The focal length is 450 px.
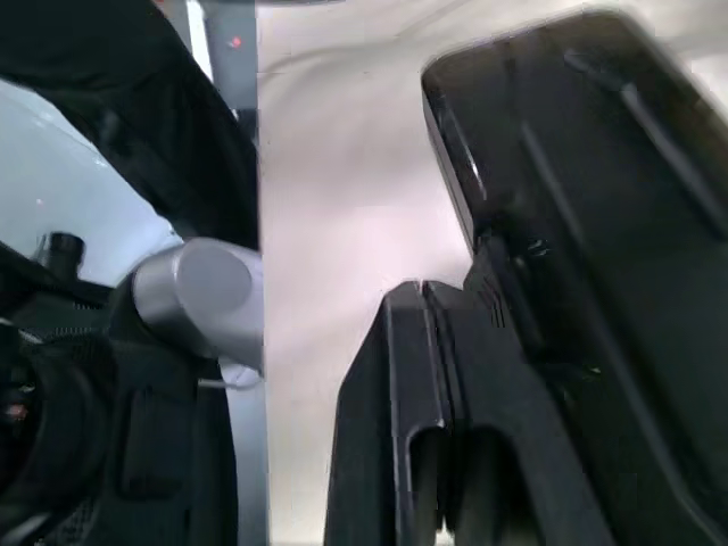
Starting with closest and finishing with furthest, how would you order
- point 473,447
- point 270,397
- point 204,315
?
1. point 473,447
2. point 270,397
3. point 204,315

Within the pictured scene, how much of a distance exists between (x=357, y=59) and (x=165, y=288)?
0.730 feet

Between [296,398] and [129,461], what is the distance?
167 millimetres

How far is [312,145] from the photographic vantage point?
20.8cm

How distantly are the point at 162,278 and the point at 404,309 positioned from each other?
1.040 ft

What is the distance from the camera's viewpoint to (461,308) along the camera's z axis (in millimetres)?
71

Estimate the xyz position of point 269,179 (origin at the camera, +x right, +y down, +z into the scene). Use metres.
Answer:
(-0.041, -0.043, 0.205)

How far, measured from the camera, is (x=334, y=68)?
23.2cm

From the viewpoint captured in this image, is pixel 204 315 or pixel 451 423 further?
pixel 204 315

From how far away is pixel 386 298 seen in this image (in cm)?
7.8

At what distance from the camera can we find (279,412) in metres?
0.151

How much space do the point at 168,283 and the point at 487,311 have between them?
0.321 m

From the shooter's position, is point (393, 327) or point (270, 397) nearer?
point (393, 327)

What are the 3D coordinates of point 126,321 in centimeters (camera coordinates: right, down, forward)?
(-16.7, 3.5, 32.2)

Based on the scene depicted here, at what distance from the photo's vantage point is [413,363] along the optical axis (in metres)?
0.064

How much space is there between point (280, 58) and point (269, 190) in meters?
0.095

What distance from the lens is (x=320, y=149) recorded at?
8.09 inches

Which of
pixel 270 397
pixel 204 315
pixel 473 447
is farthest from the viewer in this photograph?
pixel 204 315

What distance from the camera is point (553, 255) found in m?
0.086

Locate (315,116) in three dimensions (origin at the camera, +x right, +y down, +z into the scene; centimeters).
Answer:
(-2.1, -7.6, 21.8)

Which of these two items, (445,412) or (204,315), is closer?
(445,412)

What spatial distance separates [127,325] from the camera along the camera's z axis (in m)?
0.320
